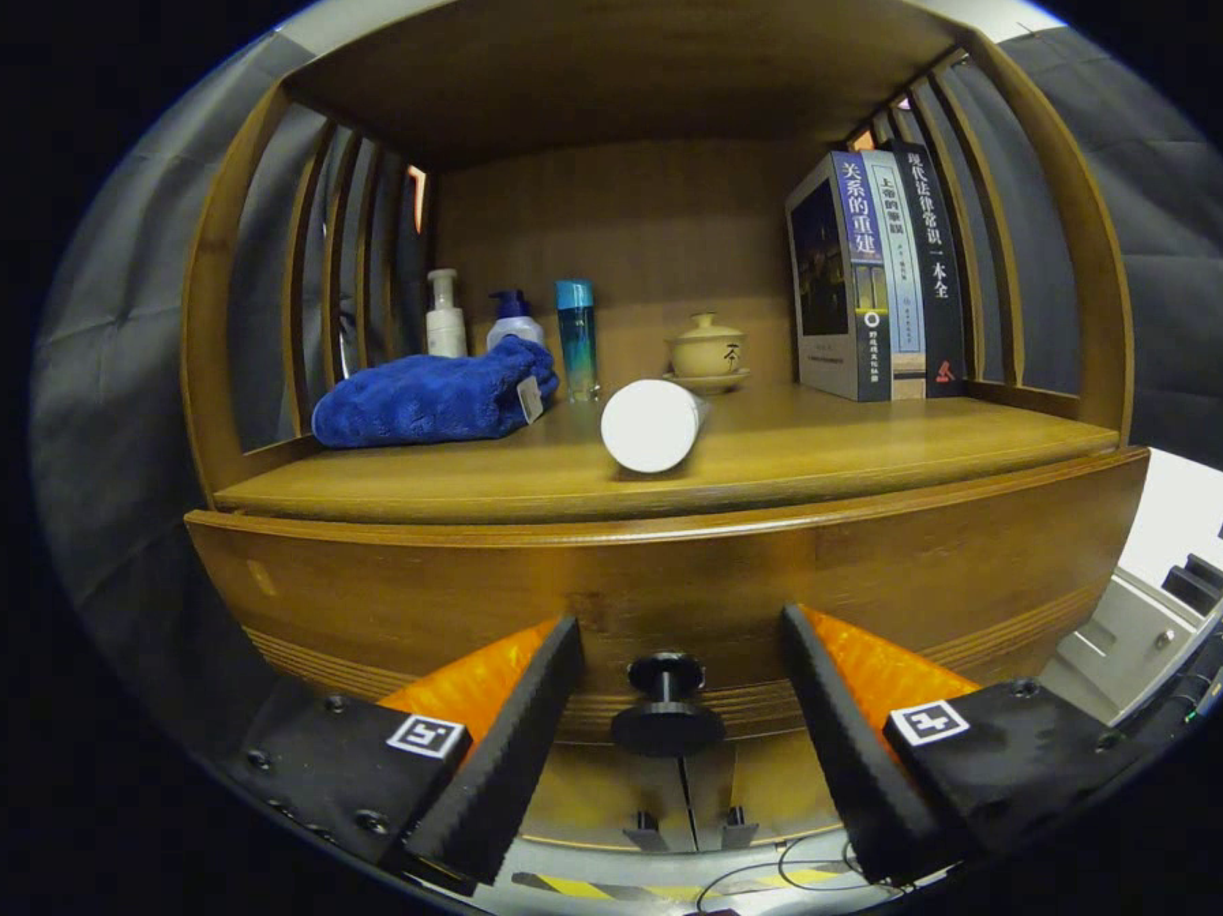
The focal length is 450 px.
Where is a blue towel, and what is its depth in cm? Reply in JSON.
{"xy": [423, 400], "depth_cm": 27.2}
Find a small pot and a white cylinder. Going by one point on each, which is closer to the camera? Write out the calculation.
Small pot: pixel (708, 348), depth: about 42.2 cm
White cylinder: pixel (653, 416), depth: about 17.4 cm
Compare the depths: 17.4 < 42.2
Closer: white cylinder
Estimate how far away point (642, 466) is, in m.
0.174
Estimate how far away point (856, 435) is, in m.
0.220
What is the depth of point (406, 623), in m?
0.149
